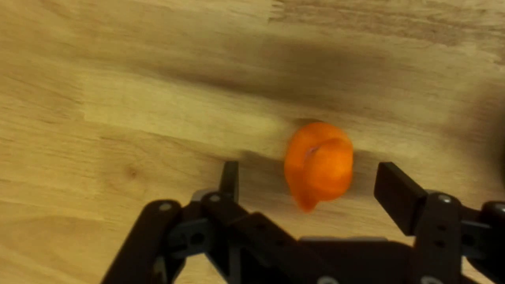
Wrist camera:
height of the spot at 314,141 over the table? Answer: Around 0.9 in
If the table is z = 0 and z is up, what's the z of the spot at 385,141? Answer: Around 0.0 in
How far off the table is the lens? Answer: Around 6.8 in
